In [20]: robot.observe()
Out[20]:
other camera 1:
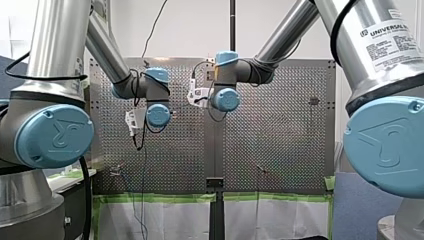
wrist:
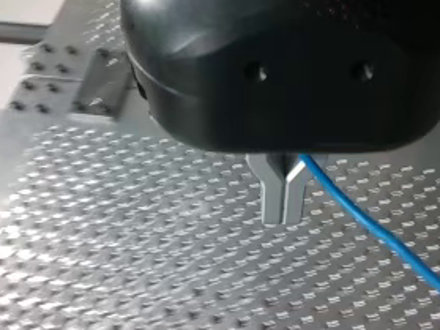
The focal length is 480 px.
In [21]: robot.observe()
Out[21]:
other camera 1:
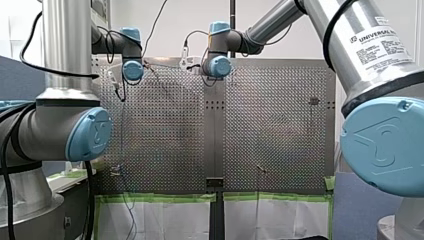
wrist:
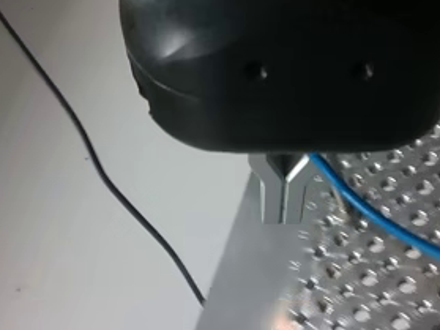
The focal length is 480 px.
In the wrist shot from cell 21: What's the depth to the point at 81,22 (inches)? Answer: 73.0 inches
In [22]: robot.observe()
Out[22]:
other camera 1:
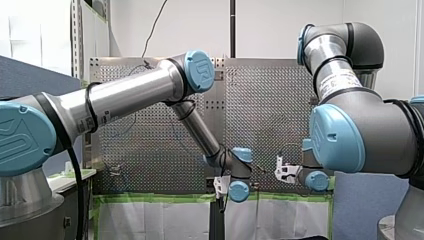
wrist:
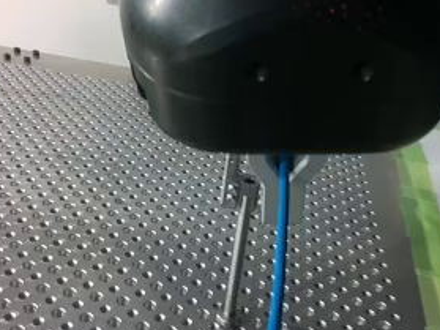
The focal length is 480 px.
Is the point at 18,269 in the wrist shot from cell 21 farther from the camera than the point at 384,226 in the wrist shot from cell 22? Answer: yes
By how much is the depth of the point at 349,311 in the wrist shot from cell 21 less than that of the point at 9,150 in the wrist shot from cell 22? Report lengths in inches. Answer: 10.6 inches
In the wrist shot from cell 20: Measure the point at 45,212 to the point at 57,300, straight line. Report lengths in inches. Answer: 3.6 inches
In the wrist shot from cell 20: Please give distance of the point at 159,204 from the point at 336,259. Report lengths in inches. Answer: 6.6 inches
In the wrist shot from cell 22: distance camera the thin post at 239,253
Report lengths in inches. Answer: 12.5 inches
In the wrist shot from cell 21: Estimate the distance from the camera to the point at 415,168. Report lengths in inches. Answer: 11.1 inches
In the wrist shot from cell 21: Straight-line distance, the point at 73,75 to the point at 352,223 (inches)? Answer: 61.3 inches
